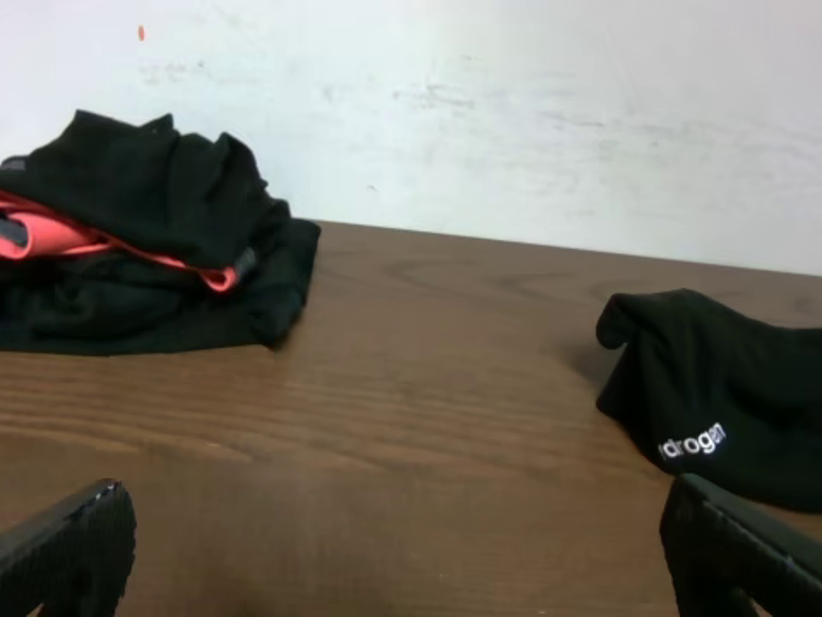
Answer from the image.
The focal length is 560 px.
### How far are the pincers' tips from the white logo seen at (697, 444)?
30.8 centimeters

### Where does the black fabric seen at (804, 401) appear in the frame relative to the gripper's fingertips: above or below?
above

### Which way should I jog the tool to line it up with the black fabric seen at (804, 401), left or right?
right

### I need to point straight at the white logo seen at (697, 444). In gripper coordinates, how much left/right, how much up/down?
18.8 centimeters right; 14.8 centimeters down

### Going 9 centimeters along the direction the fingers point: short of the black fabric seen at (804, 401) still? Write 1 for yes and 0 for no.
1

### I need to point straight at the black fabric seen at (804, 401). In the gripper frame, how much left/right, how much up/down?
25.8 centimeters right; 12.9 centimeters down

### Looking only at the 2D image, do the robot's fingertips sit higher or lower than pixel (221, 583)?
higher

